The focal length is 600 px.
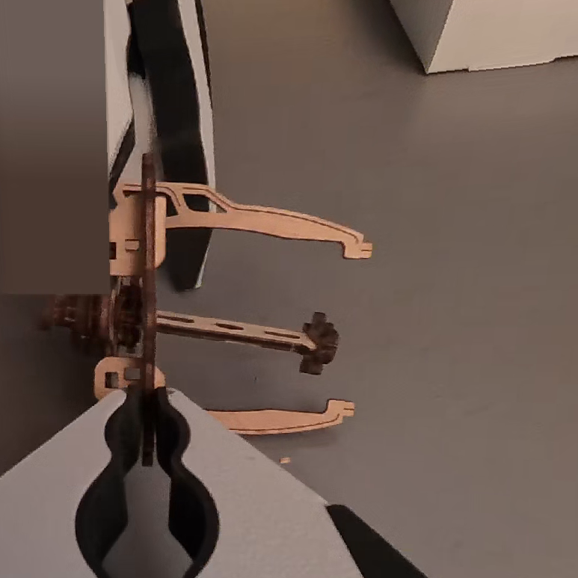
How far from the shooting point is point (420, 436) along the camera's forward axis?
0.645 ft

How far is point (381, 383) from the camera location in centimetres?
20.8

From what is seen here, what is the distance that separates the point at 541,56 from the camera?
1.082 ft

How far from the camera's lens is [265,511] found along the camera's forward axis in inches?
3.54

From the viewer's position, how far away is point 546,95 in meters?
0.318

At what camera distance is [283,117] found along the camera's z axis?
0.965 feet

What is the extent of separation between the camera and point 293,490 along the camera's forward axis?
9.6cm

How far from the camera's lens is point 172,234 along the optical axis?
0.717 ft

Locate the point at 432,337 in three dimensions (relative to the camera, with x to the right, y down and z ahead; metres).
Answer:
(0.047, 0.020, 0.223)

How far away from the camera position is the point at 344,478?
18.3 cm

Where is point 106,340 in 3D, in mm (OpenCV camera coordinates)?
(-45, 13, 146)
